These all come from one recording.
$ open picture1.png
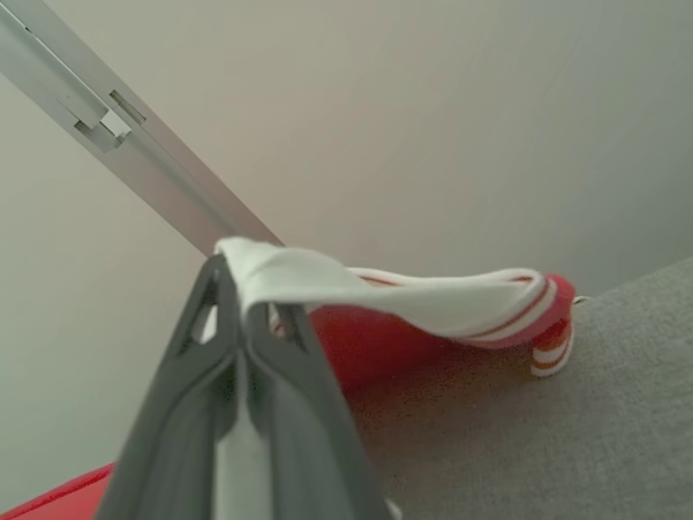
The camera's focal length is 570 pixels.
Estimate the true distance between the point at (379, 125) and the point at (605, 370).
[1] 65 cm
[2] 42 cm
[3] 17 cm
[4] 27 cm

4

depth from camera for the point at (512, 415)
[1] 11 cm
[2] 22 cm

2

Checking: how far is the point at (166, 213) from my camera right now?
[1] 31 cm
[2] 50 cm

2

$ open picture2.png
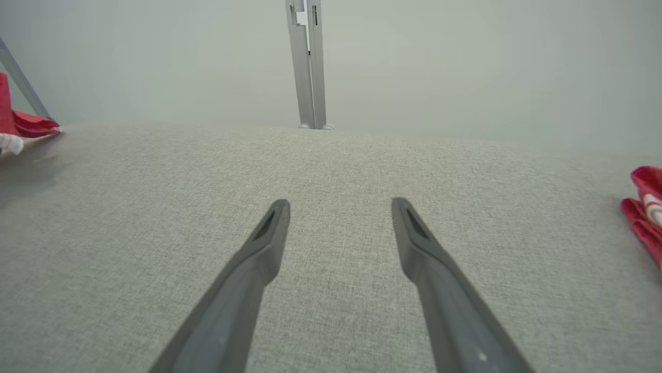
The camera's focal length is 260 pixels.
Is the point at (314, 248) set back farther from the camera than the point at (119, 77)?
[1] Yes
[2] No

2

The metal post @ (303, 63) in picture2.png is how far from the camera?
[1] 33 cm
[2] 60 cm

2

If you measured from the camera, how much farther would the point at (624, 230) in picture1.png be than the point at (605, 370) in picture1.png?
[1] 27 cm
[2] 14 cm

1

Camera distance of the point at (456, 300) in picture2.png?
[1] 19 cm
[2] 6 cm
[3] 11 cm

2

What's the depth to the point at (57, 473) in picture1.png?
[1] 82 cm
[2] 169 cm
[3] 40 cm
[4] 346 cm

1

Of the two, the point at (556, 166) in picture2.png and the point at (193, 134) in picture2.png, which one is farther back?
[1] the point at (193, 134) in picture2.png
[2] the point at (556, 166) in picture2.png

1

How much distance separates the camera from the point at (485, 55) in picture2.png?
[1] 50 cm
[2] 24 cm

1

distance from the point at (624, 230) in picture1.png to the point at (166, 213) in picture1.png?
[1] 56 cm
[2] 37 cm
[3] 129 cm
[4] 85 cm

2

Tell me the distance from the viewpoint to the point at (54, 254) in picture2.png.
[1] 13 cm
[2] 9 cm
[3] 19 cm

3

